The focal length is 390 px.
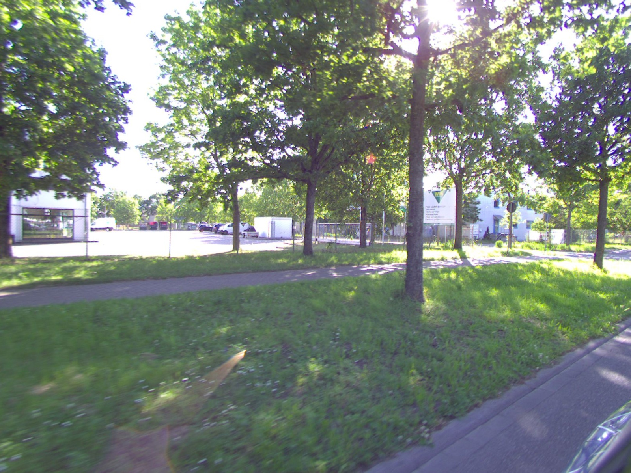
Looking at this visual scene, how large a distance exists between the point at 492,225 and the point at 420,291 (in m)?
55.4

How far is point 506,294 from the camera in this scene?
323 inches

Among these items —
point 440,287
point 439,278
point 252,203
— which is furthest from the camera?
point 252,203

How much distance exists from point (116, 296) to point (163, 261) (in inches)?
215

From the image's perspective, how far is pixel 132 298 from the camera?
6.44 m

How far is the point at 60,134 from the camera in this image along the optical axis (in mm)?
11532

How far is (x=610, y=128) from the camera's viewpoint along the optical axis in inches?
548

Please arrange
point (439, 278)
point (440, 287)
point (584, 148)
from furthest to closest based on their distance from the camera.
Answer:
point (584, 148) > point (439, 278) > point (440, 287)

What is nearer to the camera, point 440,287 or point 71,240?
point 440,287

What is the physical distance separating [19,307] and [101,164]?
740 cm

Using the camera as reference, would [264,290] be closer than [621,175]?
Yes

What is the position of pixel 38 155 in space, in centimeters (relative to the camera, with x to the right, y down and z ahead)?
(-919, -258, 1253)

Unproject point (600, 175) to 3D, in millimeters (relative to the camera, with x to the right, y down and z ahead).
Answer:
(10839, -2216, 15441)

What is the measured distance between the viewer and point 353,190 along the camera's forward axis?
2036 cm

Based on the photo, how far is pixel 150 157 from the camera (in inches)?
669

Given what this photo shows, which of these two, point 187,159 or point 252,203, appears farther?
point 252,203

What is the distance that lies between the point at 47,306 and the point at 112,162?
7609 mm

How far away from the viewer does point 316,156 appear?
15019mm

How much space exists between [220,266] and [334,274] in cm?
327

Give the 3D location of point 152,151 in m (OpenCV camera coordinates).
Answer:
(-6.83, -3.44, 16.04)

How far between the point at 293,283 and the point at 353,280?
1.71 metres

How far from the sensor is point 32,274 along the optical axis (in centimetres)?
844

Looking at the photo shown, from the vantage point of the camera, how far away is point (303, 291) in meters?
7.77
